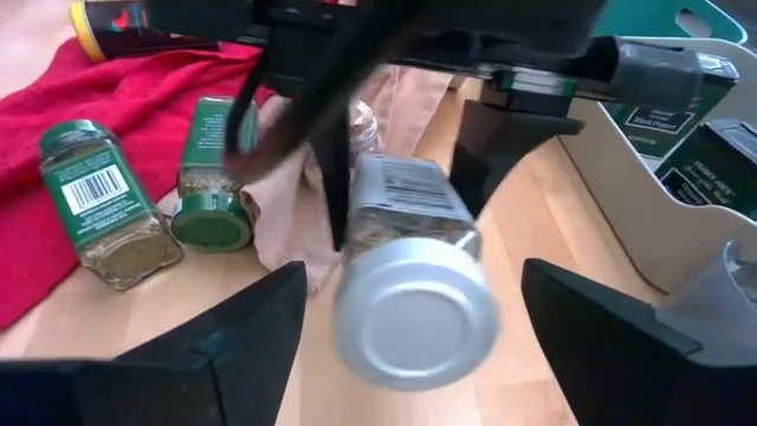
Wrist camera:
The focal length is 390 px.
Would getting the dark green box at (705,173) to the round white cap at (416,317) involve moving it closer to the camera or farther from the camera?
closer

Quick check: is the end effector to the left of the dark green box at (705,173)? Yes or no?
yes

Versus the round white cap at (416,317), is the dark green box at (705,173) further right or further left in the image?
right

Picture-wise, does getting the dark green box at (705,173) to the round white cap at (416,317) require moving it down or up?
down

